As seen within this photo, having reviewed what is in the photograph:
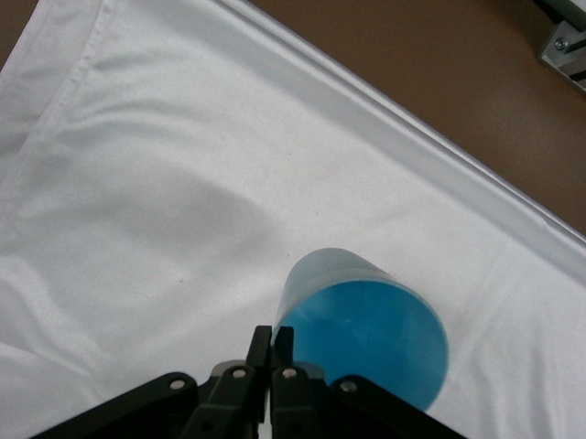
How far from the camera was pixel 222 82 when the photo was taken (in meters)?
0.312

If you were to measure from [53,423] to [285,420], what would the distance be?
359 millimetres

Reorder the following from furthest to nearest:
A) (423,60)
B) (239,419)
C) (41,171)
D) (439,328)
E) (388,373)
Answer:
(423,60) → (41,171) → (388,373) → (439,328) → (239,419)

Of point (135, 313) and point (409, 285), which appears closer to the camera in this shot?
point (135, 313)

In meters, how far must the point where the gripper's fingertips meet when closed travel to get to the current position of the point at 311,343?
0.048

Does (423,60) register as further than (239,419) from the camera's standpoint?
Yes

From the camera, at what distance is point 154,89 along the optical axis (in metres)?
0.306

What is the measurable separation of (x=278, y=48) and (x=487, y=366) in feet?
1.271

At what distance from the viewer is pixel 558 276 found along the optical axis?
0.377 meters

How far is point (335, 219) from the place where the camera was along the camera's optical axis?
340 millimetres

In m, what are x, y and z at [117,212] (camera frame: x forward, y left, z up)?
(0.315, 0.159, 0.010)

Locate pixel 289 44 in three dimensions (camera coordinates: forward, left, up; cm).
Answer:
(31.6, 0.5, 16.1)

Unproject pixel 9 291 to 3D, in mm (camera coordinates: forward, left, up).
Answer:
(312, 254, -60)

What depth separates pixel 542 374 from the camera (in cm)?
39.0

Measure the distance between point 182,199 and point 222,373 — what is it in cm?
22.7

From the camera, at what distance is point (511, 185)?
35.7 cm

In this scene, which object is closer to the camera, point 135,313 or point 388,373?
point 388,373

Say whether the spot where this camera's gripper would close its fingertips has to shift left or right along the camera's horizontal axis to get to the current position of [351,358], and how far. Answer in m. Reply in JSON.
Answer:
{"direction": "right", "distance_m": 0.042}

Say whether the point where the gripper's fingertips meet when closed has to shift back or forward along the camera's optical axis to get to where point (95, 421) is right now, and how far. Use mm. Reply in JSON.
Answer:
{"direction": "back", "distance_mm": 71}

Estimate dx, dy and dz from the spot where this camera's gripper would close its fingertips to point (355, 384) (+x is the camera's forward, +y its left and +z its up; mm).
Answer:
(-55, -29, 12)

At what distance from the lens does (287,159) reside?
32.8cm

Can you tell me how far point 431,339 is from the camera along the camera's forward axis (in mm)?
162

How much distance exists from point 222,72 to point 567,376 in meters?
0.484

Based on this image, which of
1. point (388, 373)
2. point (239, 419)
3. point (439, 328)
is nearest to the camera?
point (239, 419)

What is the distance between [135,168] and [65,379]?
8.16 inches

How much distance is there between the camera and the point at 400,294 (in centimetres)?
20.1

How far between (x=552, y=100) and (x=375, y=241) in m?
0.228
